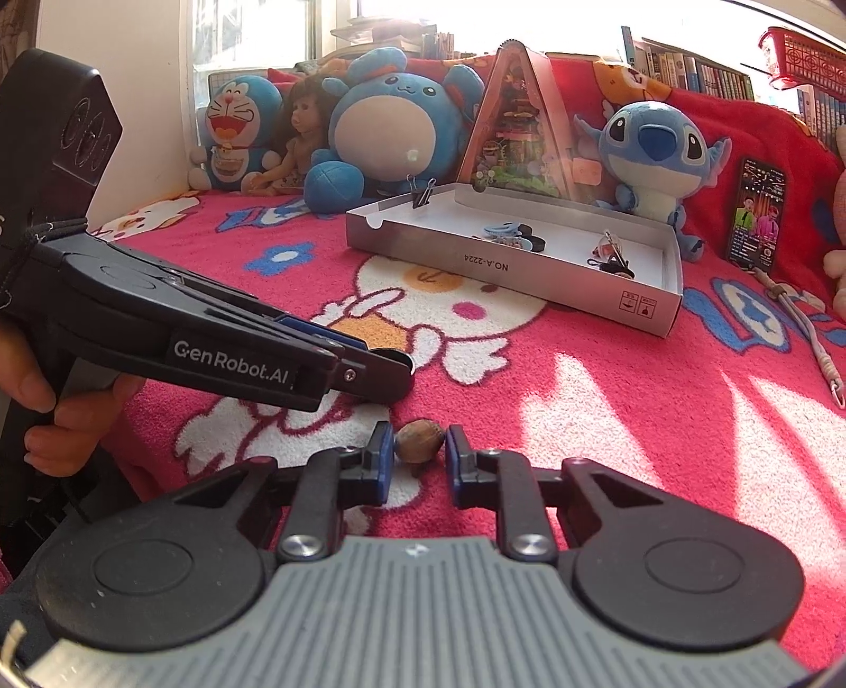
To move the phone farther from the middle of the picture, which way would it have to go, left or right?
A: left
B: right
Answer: B: right
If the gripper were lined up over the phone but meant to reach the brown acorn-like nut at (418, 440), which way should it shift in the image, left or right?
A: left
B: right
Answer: A: left
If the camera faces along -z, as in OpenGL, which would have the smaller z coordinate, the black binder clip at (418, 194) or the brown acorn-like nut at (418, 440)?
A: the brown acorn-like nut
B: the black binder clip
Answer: B: the black binder clip
